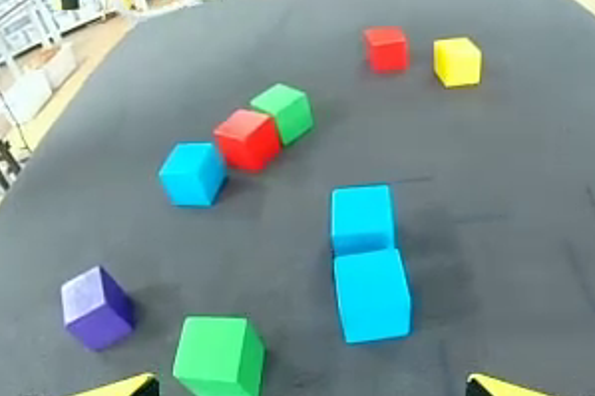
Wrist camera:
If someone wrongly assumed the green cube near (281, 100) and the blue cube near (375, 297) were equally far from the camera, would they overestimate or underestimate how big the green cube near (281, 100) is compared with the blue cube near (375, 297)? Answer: underestimate
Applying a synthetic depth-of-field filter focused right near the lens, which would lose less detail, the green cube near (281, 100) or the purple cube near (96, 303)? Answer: the purple cube
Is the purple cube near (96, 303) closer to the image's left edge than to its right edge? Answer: yes
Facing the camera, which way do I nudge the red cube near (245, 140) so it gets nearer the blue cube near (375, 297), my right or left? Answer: left
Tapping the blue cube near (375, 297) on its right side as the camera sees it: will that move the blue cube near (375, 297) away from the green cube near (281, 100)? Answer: no
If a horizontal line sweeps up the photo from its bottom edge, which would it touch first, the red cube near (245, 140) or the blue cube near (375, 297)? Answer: the blue cube
